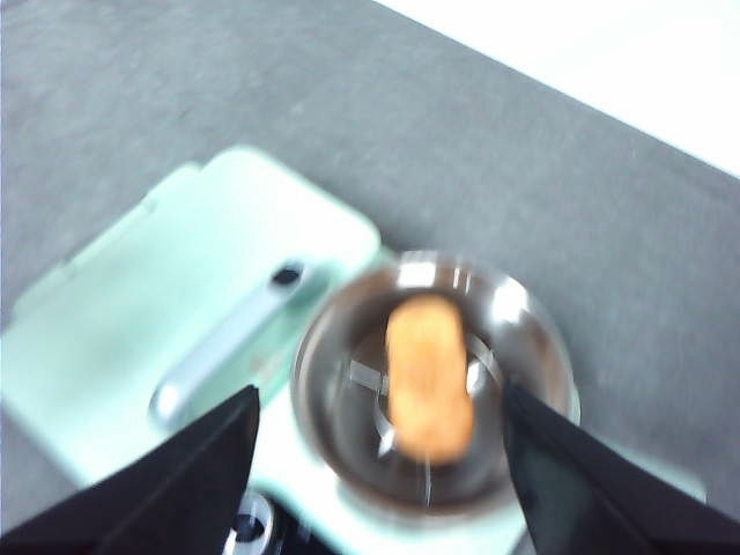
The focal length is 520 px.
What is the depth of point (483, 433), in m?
0.312
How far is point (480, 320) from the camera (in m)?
0.320
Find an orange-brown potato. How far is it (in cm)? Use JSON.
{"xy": [430, 405], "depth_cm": 28.3}
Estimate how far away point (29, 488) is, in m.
0.387
